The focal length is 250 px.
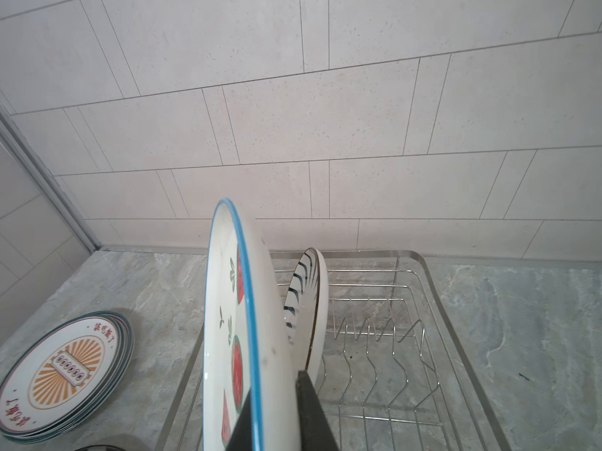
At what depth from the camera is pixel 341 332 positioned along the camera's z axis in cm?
42.6

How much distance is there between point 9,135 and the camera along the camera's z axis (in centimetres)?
49.6

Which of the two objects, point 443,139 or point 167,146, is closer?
point 443,139

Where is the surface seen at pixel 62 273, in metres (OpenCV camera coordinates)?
(-0.641, 0.119, 0.606)

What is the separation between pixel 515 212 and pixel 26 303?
3.452 ft

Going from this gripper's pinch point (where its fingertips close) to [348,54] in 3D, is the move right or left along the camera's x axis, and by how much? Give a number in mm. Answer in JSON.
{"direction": "right", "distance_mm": 75}

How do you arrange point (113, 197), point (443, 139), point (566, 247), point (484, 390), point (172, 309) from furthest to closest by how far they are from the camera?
point (113, 197)
point (566, 247)
point (172, 309)
point (443, 139)
point (484, 390)

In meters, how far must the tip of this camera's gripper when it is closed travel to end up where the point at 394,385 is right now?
0.343

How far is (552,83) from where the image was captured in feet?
1.272

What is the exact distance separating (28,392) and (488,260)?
0.831 meters

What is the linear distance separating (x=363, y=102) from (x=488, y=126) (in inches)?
7.41

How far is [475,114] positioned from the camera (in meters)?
0.417

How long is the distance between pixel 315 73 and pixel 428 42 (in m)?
0.150

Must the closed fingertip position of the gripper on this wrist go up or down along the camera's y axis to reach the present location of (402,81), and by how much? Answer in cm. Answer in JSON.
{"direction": "up", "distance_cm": 25.1}

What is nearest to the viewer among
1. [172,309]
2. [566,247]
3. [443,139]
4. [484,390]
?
[484,390]

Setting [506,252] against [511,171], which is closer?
[511,171]

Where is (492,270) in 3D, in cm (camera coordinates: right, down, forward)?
(35.2, 8.1, 50.8)

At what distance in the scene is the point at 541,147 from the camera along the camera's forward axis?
0.433 metres

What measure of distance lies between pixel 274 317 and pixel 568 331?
544 millimetres

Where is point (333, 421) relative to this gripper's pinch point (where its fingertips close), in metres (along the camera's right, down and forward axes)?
(0.053, 0.188, 0.238)

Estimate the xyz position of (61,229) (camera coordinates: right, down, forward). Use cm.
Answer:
(-63.7, 0.9, 60.7)

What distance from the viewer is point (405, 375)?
367mm

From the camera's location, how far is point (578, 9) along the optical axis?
34.7 cm

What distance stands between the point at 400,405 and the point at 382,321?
0.395 ft

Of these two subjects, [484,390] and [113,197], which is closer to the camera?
[484,390]

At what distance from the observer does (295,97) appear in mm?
427

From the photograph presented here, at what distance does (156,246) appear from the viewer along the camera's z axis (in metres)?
0.661
